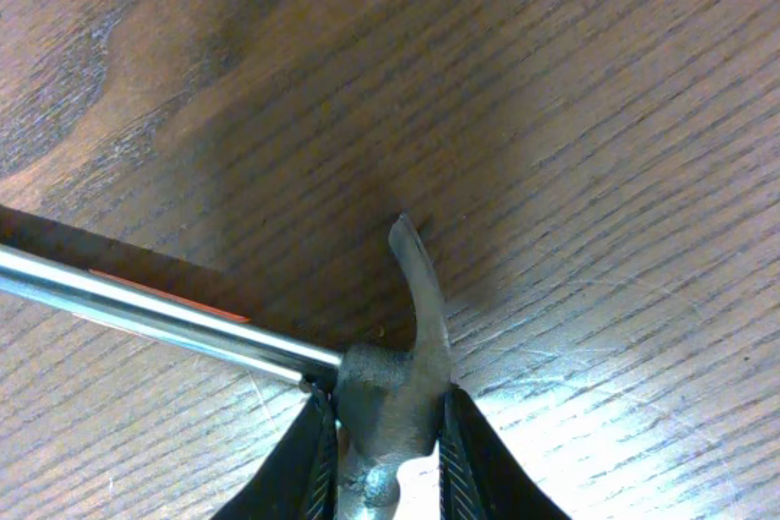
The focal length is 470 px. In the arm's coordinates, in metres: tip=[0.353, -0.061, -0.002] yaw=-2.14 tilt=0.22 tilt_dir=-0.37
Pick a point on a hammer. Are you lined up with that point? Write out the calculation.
Hammer: at (428, 347)
Going straight down, the gripper lands at: (381, 429)
Gap right in the image ≈ 0.009 m
Gap up in the image ≈ 0.016 m
Image right, in the arm's axes = (cos(yaw), sin(yaw)) = (cos(-2.14), sin(-2.14)) = (-0.539, -0.842)
Image up, in the arm's axes = (-sin(yaw), cos(yaw)) = (0.842, -0.539)
Move = gap right × image right + gap up × image up = 0.009 × (-0.539, -0.842) + 0.016 × (0.842, -0.539) = (0.009, -0.016) m
New position = tip + move = (0.353, -0.061) + (0.009, -0.016) = (0.362, -0.077) m
Length of the move = √(0.009² + (-0.016)²) = 0.018 m
Lined up (within 0.02 m)? 0.018 < 0.02, so yes
